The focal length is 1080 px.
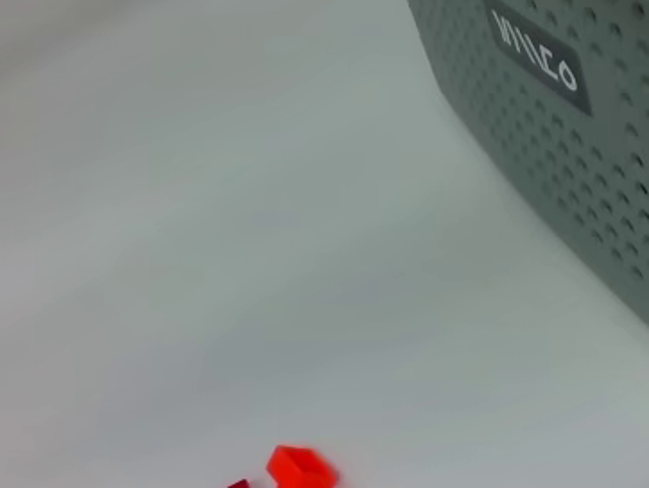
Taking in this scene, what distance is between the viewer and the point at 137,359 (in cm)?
42.1

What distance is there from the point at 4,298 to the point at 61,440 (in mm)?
98

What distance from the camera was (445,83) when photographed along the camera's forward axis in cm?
43.5

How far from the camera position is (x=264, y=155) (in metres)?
0.49

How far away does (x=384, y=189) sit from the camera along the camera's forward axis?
1.444ft

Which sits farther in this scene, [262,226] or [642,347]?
[262,226]

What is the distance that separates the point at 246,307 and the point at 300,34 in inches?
7.22

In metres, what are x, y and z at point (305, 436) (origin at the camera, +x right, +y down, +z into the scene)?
(-0.006, 0.065, 0.364)

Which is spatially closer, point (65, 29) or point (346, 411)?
point (346, 411)

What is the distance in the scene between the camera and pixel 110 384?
1.367 feet

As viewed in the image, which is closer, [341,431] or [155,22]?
[341,431]

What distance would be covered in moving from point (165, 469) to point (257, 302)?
0.07 m

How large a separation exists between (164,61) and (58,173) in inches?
3.39

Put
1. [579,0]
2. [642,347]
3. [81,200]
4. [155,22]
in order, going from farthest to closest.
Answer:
[155,22]
[81,200]
[642,347]
[579,0]

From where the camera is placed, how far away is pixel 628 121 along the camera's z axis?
26.4 cm

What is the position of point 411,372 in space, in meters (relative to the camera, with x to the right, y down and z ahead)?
(0.029, 0.044, 0.367)

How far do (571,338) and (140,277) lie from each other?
0.19 metres

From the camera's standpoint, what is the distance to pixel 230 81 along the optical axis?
54.1 centimetres

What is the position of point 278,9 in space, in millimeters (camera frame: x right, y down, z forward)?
(-24, -123, 573)

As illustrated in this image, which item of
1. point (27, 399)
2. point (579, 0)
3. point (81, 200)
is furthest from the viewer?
point (81, 200)

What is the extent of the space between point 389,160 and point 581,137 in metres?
0.16

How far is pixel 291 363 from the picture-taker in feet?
1.28

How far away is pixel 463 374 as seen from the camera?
14.11 inches
